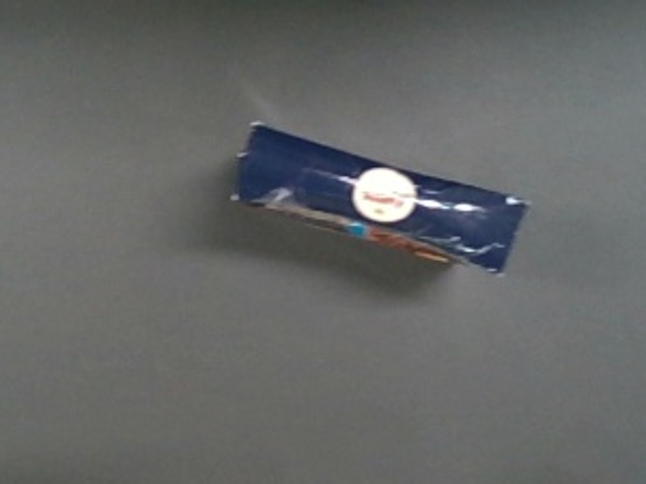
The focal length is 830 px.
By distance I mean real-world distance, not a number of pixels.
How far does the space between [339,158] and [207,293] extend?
0.168 meters

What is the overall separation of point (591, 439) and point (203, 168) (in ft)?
1.078

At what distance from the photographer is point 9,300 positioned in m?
0.561

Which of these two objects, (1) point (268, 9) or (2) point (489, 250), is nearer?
(2) point (489, 250)

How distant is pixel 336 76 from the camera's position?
0.574 meters

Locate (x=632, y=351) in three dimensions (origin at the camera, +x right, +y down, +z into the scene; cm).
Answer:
(21.1, 7.7, 59.3)

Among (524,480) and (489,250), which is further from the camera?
(524,480)

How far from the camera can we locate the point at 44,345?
563mm

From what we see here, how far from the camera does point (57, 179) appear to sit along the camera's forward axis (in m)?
0.562

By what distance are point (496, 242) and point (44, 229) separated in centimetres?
30.4

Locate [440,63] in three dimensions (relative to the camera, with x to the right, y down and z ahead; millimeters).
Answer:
(78, -120, 580)

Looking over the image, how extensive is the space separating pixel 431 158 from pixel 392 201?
13.9 cm

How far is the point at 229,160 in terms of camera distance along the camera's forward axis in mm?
570

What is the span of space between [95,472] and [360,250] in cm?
24.3

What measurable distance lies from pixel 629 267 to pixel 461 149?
14.1cm

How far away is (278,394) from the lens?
1.887ft

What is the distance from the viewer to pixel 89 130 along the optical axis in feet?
1.846

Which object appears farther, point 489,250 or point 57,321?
point 57,321

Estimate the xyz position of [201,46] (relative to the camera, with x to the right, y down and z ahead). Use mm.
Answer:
(-84, -133, 567)

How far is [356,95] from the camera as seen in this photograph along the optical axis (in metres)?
0.576

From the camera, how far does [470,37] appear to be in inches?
22.86
